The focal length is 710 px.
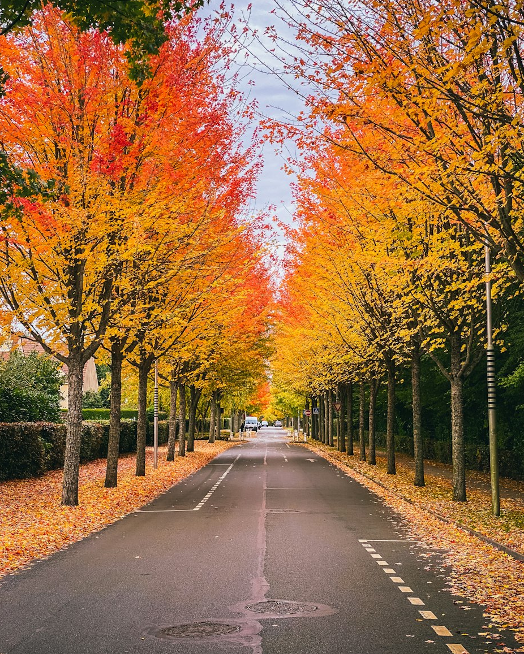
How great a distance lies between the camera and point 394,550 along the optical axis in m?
11.7

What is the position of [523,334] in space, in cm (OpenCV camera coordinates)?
(805, 23, 2197)

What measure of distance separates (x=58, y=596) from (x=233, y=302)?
2057 centimetres

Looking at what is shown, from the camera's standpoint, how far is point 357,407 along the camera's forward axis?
182ft

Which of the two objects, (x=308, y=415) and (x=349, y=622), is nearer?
(x=349, y=622)

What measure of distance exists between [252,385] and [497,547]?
46533mm

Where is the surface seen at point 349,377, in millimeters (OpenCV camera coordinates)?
(4607, 2637, 37368)

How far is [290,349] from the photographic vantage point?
4720cm

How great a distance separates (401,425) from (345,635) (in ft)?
137

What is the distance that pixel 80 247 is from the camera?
15.8m

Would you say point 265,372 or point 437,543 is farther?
point 265,372

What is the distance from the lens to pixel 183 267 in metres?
18.1

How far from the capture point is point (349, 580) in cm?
920

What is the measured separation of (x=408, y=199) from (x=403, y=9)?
3.99 m

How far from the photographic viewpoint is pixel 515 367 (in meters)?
23.8

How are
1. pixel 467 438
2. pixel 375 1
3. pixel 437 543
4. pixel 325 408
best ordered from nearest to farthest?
1. pixel 375 1
2. pixel 437 543
3. pixel 467 438
4. pixel 325 408

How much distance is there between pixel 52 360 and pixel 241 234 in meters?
20.0

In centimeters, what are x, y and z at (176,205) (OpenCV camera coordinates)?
(-199, -282, 1658)

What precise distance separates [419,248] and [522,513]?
21.2ft

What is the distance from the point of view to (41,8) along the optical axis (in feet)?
27.3

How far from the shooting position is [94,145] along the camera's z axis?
1572 centimetres

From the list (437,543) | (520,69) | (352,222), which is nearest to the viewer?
(520,69)

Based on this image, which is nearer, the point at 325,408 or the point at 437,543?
the point at 437,543
